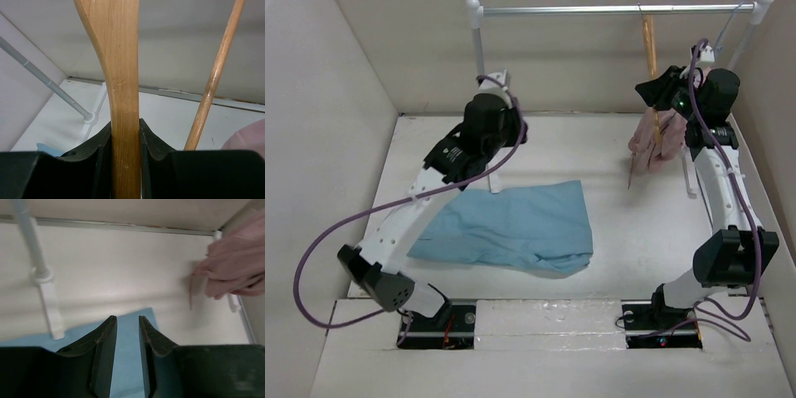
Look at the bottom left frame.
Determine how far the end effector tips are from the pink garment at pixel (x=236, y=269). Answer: ~40.4cm.
